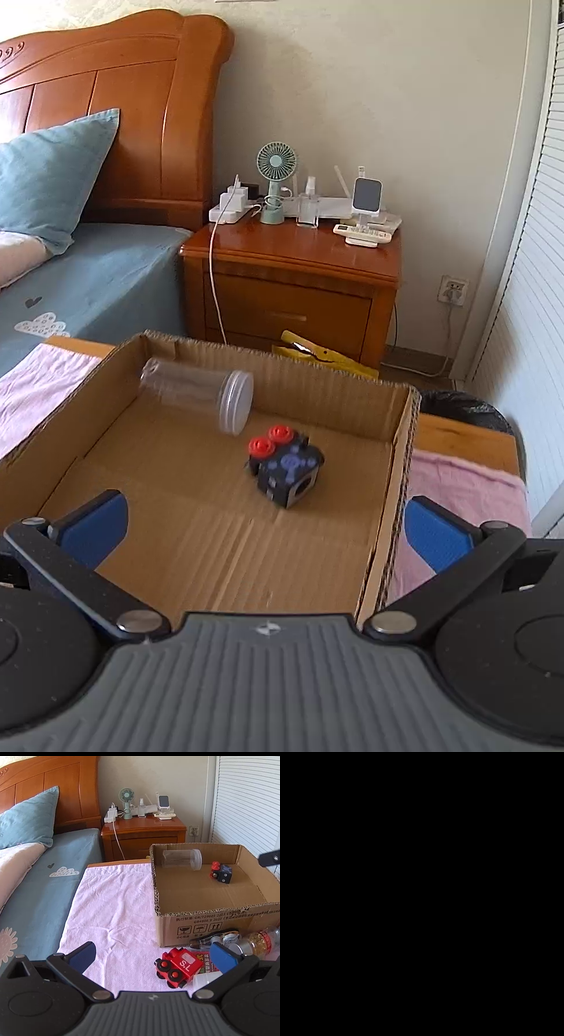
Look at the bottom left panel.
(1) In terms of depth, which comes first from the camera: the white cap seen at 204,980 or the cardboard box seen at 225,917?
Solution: The white cap.
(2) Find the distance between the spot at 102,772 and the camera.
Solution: 970 mm.
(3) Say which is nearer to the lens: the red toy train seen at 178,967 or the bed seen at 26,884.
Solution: The red toy train.
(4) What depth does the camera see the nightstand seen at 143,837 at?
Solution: 930 mm.
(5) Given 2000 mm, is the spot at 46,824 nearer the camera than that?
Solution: Yes.
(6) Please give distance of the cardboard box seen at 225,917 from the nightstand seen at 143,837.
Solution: 791 mm.
